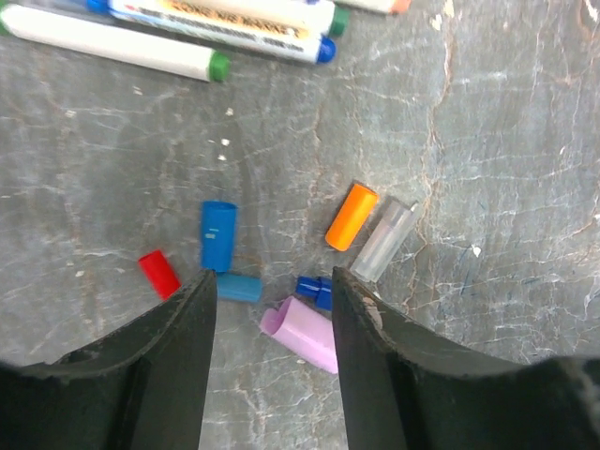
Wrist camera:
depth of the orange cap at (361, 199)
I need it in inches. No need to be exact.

7 in

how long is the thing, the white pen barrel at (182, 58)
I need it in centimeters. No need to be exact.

9 cm

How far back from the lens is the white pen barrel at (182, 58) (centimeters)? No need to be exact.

17 cm

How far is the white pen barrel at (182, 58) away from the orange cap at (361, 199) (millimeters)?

98 mm

